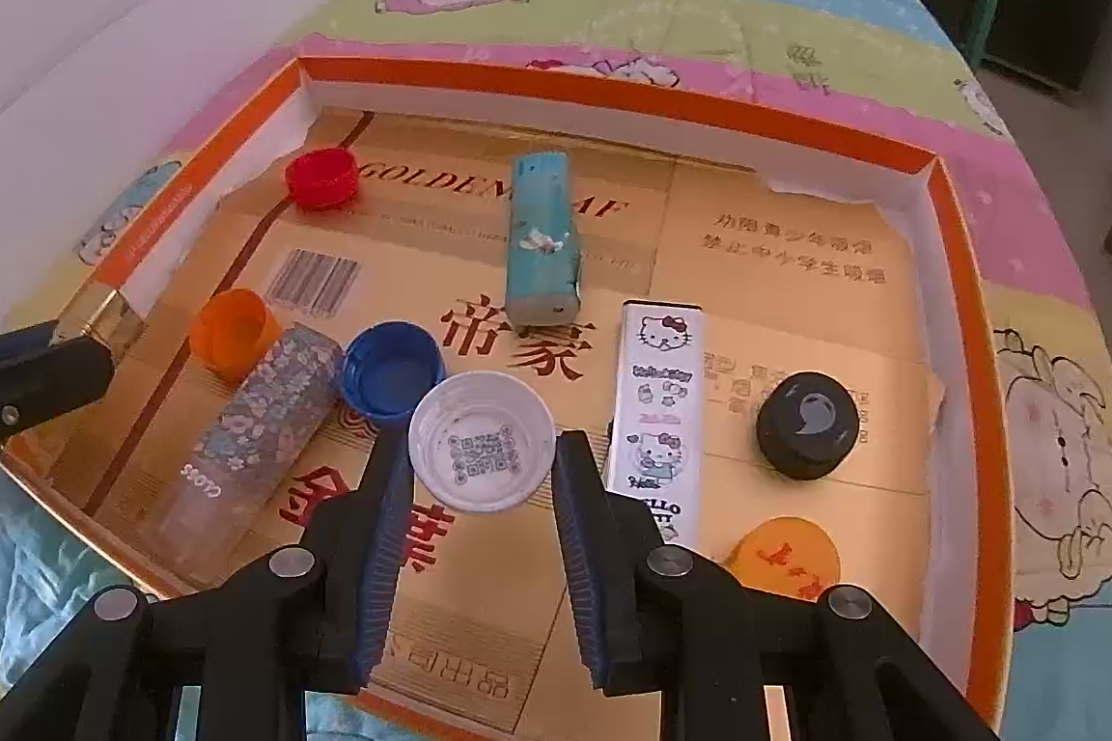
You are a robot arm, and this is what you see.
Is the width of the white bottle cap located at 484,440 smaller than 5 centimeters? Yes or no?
yes
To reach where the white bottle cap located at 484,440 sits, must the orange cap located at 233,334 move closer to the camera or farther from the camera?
closer
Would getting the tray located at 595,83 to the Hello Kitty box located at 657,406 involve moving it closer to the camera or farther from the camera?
closer
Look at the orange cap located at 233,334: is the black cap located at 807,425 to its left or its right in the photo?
right
